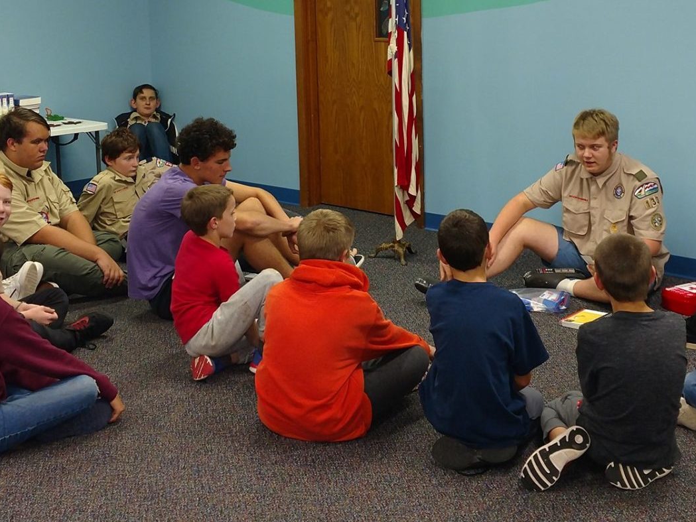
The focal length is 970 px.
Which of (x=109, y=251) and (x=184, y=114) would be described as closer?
(x=109, y=251)

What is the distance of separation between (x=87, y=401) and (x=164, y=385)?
0.50m

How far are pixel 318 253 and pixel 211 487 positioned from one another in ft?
2.39

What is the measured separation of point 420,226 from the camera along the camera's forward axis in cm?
582

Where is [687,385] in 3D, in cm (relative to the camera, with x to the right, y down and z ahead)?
(103, 38, 301)

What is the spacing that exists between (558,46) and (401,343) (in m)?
2.58

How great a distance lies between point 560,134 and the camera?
5.13m

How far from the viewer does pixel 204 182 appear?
409 centimetres

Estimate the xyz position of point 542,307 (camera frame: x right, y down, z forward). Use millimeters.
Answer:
(838, 200, 4235)

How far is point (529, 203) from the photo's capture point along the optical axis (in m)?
4.62

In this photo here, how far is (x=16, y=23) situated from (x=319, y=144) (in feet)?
7.24

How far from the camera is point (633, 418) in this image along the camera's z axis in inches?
101

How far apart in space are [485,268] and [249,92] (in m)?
4.15

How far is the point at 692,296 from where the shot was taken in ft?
13.7

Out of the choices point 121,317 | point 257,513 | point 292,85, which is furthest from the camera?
point 292,85

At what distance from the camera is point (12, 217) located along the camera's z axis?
4372 millimetres

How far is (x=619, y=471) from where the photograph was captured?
8.65 feet

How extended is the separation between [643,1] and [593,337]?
8.68 feet

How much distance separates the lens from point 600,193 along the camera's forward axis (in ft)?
14.6

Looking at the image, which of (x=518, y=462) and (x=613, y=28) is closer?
(x=518, y=462)

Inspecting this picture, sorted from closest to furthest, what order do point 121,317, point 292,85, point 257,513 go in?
point 257,513
point 121,317
point 292,85

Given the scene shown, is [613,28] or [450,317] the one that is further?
[613,28]

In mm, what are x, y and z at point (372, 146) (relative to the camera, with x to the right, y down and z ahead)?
(150, -705, 6016)
